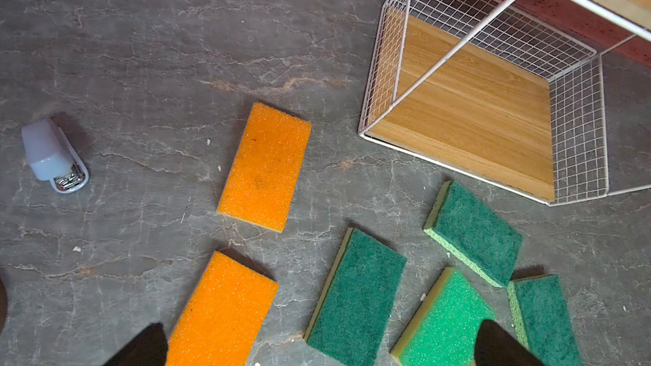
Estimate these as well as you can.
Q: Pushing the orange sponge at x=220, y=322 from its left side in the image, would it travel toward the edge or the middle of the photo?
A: The middle.
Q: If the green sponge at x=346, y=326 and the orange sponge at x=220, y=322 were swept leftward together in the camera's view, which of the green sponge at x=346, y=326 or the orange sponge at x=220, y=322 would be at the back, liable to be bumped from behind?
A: The green sponge.
